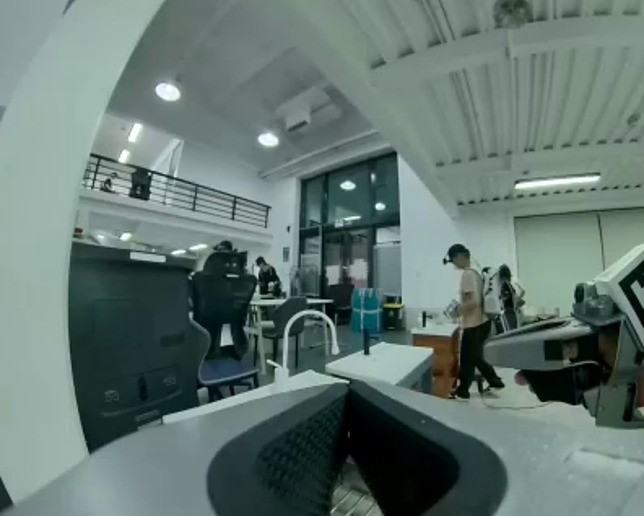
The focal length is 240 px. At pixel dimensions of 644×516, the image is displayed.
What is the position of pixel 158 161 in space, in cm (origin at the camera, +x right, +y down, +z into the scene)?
(-398.9, -229.9, 528.0)

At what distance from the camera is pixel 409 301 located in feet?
15.75

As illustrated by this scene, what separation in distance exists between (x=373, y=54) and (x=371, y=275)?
15.054 feet

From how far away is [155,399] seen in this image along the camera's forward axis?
2.459 ft

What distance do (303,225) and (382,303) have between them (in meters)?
3.29

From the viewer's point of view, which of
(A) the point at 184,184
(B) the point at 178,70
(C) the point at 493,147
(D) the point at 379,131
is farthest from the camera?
(A) the point at 184,184

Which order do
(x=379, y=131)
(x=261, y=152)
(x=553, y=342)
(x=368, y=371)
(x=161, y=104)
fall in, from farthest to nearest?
(x=261, y=152) > (x=161, y=104) > (x=379, y=131) > (x=368, y=371) > (x=553, y=342)

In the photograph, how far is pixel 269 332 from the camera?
2.43 m

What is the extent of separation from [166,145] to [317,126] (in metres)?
3.73

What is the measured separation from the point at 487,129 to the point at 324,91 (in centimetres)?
345.4

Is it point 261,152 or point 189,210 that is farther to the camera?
point 261,152

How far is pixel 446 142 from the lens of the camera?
2.49m

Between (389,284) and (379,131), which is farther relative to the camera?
(389,284)

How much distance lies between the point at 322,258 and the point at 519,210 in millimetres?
4620

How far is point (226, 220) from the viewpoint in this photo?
6494mm

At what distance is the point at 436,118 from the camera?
2094 mm

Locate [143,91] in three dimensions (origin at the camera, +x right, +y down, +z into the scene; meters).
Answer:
(-3.875, -3.496, 4.139)

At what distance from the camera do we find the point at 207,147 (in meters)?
6.06

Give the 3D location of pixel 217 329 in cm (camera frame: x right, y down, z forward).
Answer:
(-74.4, 50.1, 165.9)

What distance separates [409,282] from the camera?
485.5 centimetres

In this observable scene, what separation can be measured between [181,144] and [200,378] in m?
6.30

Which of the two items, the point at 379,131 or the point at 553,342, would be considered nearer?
the point at 553,342

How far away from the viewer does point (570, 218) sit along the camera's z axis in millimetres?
3123
